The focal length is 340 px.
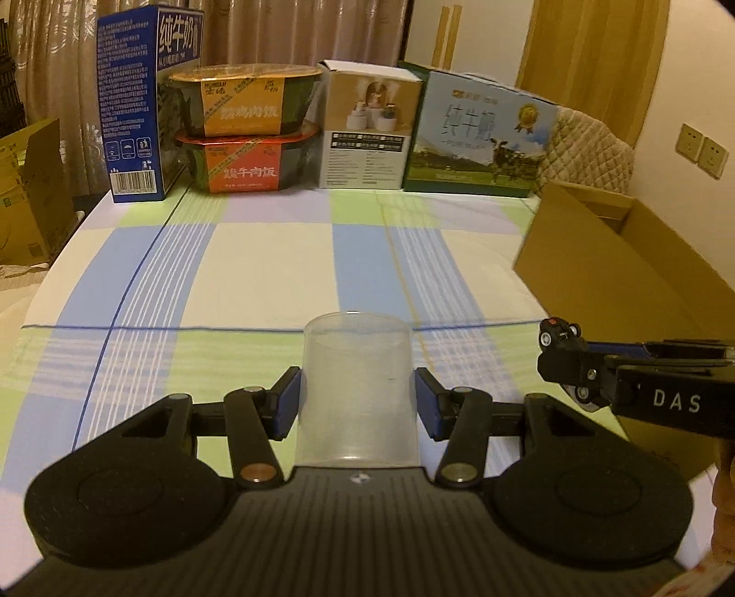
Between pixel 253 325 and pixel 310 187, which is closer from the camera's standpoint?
pixel 253 325

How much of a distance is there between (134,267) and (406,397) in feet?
1.089

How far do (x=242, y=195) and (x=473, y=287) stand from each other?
33.1 centimetres

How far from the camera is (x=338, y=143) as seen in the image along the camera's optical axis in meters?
0.455

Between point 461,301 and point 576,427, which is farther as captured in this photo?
point 461,301

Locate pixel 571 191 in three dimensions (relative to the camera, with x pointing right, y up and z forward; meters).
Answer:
(0.250, 0.118, 0.337)

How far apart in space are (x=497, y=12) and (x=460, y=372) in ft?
2.735

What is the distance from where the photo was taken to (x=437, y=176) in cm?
52.3

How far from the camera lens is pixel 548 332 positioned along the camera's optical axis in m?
0.177

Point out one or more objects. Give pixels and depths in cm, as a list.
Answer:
- translucent plastic cup (357, 386): 13.1 cm

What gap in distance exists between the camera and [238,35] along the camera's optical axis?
0.993 meters

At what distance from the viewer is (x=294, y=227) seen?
41.1 centimetres

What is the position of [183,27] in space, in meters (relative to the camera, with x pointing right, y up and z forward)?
(-0.257, 0.385, 0.341)

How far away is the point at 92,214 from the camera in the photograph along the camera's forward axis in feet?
1.244

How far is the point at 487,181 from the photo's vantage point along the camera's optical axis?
21.73 inches

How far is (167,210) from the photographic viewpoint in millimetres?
406

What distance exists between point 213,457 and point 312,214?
1.061 ft

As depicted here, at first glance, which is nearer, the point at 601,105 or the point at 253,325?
the point at 253,325
